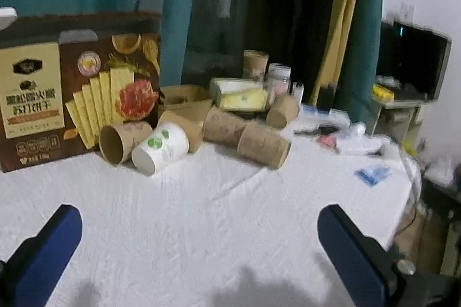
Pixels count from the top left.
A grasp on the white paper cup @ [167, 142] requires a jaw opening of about 5.9 cm.
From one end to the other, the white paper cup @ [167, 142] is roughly 10.4 cm.
